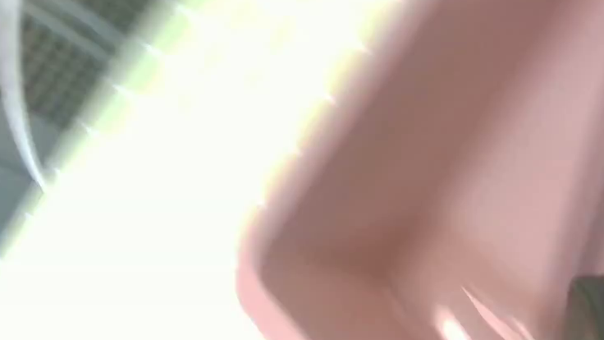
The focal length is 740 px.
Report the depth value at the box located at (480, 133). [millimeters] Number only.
355
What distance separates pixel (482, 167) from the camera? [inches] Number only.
13.8
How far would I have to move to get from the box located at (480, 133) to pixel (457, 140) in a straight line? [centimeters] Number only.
1.2
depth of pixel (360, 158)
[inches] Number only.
13.1
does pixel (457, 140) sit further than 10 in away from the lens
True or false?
True
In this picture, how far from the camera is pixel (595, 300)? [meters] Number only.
0.106
